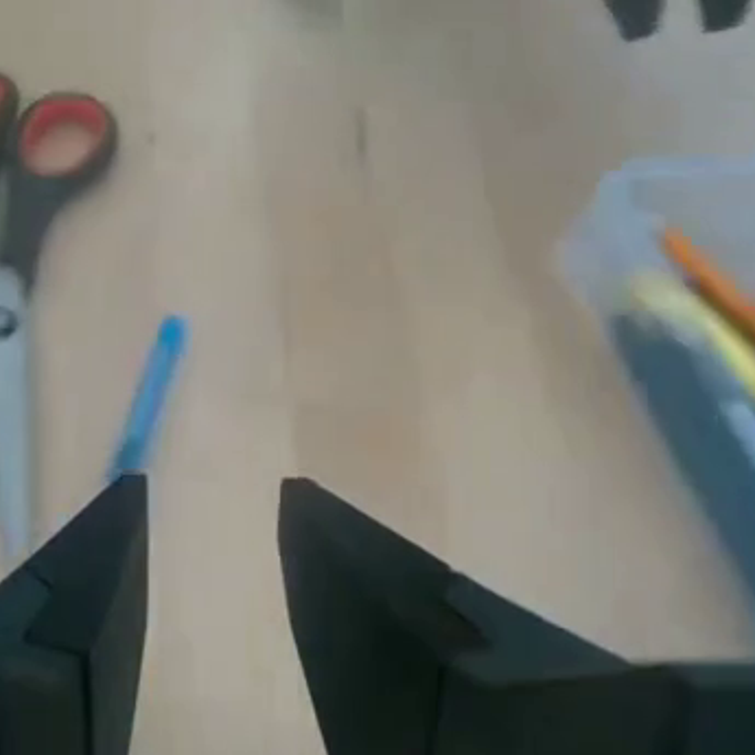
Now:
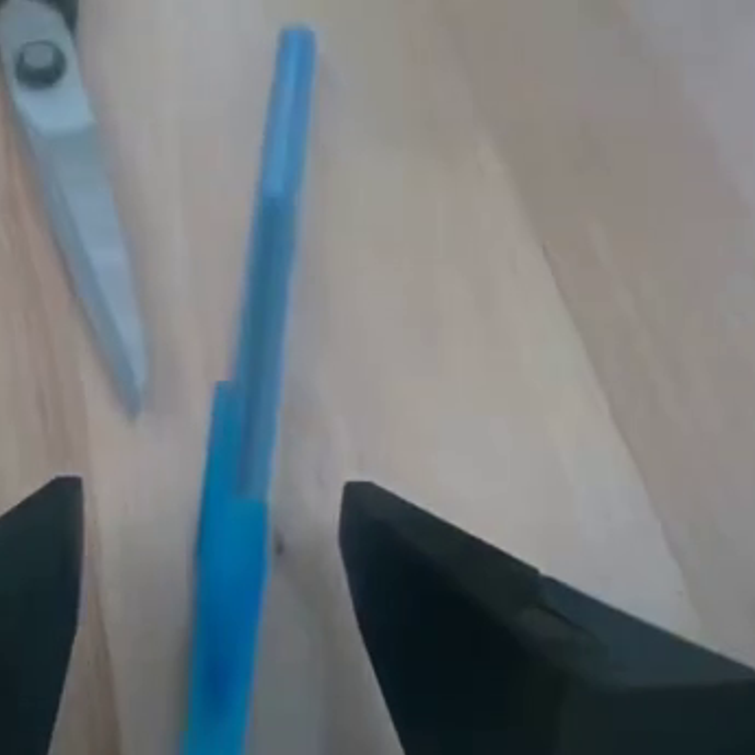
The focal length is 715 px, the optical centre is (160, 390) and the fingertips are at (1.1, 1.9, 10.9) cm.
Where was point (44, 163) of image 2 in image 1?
out of view
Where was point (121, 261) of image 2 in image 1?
[20, 466]
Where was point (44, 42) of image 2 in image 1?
[5, 309]
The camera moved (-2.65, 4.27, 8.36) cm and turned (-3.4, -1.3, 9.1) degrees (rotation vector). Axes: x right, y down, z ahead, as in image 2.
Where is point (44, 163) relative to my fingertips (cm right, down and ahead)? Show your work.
In image 1: out of view, so can't triangulate
Depth by eye: about 14.8 cm
Right of the camera = (x - centre x) * depth / focal length = (44 - 160) * 14.8 / 715 = -2.4 cm
Down from the camera = (y - centre y) * depth / focal length = (163 - 390) * 14.8 / 715 = -4.7 cm
Offset = (right, down, depth) - fingertips = (-2.4, -4.7, 14.8) - (1.1, 1.9, 10.9) = (-3.5, -6.6, 3.9) cm
If I closed now, would that point be between the fingertips? no
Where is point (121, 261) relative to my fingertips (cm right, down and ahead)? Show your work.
In image 1: (20, 466)
Lens distortion: small
Without the rotation = (20, 466) rotated by (3.4, 1.3, -9.1) degrees = (48, 443)
Disparity in y = 443 - 261 = 182 px
Pixels from centre = 443 - 390 = 53 px
Depth = (focal length * move down - pixels from centre * move ahead) / disparity = (715 * 4.27 - 53 * 8.36) / 182 = (3053.05 - 443.08) / 182 = 2609.97 / 182 = 14.3 cm
Right of the camera = (x - centre x) * depth / focal length = (121 - 160) * 14.3 / 715 = -0.8 cm
Down from the camera = (y - centre y) * depth / focal length = (261 - 390) * 14.3 / 715 = -2.6 cm
Offset = (right, down, depth) - fingertips = (-0.8, -2.6, 14.3) - (1.1, 1.9, 10.9) = (-1.9, -4.5, 3.4) cm
If I closed now, would that point be between the fingertips? no
